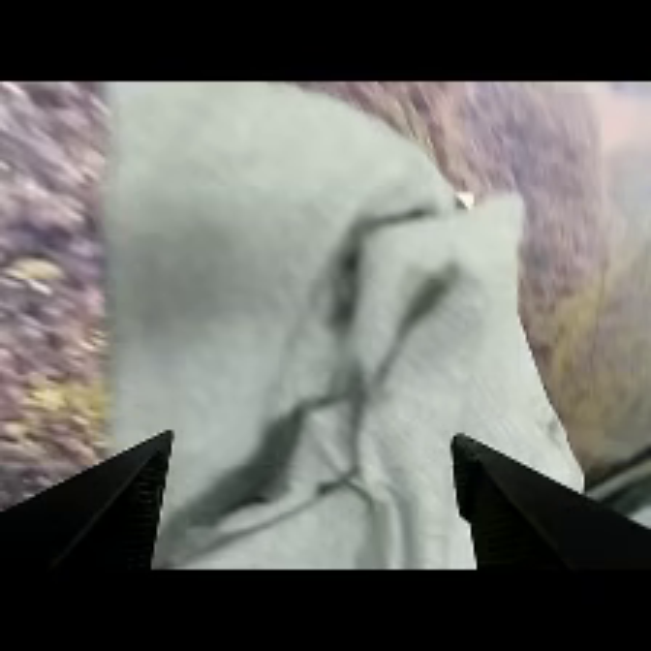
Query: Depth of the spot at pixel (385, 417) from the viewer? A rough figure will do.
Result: 297mm
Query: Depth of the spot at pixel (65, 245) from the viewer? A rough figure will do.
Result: 254mm
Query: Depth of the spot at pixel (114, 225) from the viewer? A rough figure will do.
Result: 263mm
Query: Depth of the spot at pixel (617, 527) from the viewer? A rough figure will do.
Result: 84mm
